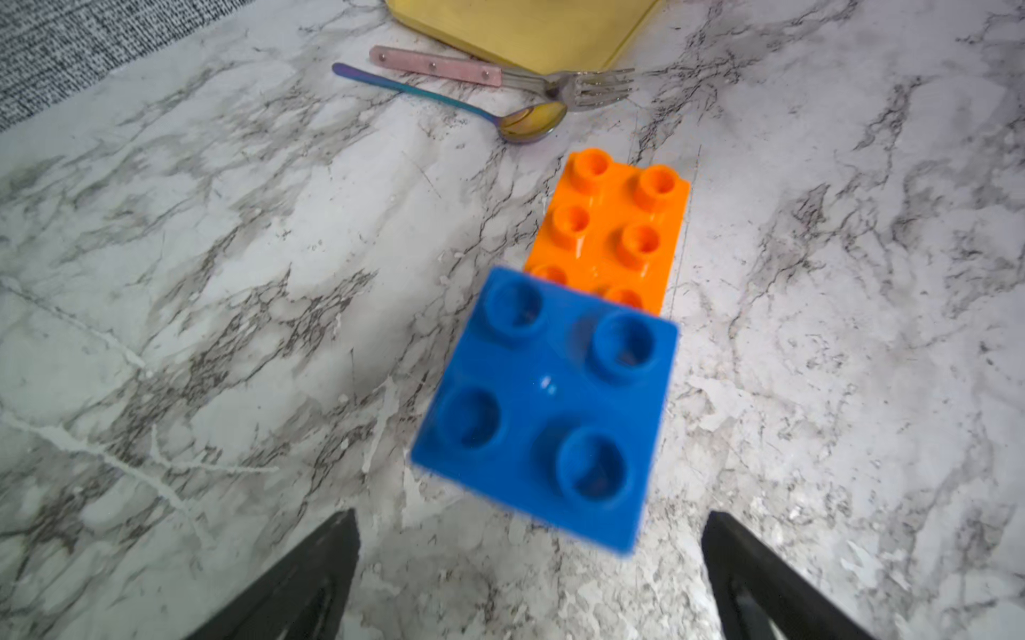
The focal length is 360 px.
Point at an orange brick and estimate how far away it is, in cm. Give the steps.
Pixel: (610, 221)
Opposite edges: (548, 204), (676, 246)
Span in pixels = sqrt((676 - 548)**2 + (246 - 204)**2) = 135 px
True span ~ 2.9 cm
Depth = focal length * true span / span in pixels = 360 * 2.9 / 135 = 7.7 cm
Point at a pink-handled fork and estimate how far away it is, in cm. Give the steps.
Pixel: (438, 66)
Opposite edges: (412, 72), (628, 92)
Span in pixels = sqrt((628 - 412)**2 + (92 - 72)**2) = 217 px
True span ~ 16.7 cm
Depth = focal length * true span / span in pixels = 360 * 16.7 / 217 = 27.7 cm
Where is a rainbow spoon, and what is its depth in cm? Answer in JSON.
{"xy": [444, 100], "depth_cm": 26.4}
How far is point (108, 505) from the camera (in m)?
0.17
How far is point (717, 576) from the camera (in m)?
0.08
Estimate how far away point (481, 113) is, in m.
0.26
